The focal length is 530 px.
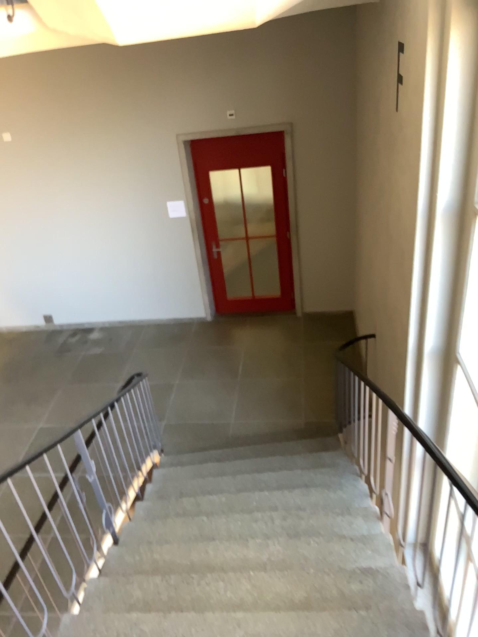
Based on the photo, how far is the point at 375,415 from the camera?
375cm

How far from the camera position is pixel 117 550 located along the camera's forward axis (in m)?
3.04

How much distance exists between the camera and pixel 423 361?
3268 millimetres

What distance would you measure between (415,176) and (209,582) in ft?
7.65

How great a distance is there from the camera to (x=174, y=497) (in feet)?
12.3

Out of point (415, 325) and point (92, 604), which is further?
point (415, 325)

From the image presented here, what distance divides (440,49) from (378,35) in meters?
1.73

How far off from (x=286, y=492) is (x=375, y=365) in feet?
4.04

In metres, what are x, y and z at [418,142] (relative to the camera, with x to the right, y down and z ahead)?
(0.91, -0.86, 2.70)

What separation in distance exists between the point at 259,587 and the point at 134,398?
200cm

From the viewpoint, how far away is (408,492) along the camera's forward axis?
3.82 meters

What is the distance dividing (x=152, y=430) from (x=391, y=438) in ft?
6.21

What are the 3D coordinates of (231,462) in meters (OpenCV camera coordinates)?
(-0.05, 1.22, 4.32)

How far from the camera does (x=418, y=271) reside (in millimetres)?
3062

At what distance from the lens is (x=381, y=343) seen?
393cm

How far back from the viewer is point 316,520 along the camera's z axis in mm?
3195

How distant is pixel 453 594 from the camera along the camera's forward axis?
3.03 meters

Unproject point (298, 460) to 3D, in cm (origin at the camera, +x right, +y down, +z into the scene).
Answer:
(48, 117, 422)

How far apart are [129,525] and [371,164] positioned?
11.4 ft
